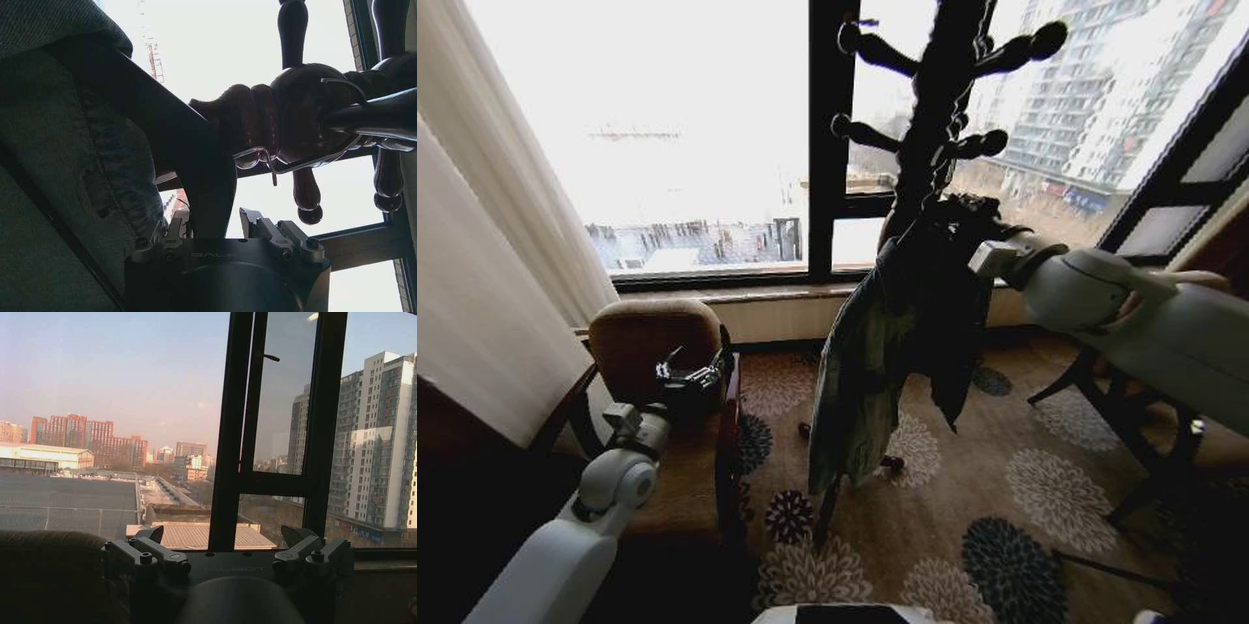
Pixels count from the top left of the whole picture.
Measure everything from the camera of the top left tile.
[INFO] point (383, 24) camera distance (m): 0.239
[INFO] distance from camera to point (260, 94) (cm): 19.7
